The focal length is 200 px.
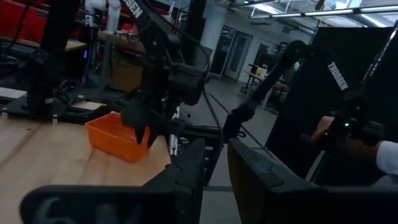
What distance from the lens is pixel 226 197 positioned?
6.407 ft

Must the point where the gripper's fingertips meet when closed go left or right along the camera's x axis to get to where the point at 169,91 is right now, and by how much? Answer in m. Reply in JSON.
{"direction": "left", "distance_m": 0.071}

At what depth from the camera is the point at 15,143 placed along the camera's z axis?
17.72 inches

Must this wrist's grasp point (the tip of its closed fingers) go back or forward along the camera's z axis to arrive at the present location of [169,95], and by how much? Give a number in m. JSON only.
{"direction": "forward", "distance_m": 0.301}

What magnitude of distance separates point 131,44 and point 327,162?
8.304 feet

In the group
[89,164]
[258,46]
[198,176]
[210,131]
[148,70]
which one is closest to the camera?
[198,176]

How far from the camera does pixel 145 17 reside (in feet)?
1.27

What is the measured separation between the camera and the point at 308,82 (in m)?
2.69

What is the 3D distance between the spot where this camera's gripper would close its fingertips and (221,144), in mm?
681

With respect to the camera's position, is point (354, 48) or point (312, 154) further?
point (312, 154)

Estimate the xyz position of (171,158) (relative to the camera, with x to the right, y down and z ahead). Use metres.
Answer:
(-0.083, 0.129, 0.585)

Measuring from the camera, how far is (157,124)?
423 millimetres

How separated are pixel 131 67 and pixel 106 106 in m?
1.94

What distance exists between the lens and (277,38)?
5.14m

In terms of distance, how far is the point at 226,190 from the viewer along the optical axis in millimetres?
2034

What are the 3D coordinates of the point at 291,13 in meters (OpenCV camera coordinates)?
(2.213, -2.466, 4.858)

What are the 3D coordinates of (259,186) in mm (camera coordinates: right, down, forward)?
(19, 24, 66)

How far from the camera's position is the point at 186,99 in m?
0.41

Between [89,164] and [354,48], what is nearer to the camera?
[89,164]

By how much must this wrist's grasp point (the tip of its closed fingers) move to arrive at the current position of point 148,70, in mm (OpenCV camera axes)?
(-112, -107, 290)

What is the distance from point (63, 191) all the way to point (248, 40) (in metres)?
5.66

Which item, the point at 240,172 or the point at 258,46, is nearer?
the point at 240,172

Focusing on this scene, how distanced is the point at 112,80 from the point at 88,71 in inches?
39.62

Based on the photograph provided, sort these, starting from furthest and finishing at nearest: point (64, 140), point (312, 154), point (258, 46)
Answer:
point (258, 46) > point (312, 154) > point (64, 140)

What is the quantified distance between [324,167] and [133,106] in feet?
8.25

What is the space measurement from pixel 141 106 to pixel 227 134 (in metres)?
0.46

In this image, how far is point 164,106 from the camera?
41.7 centimetres
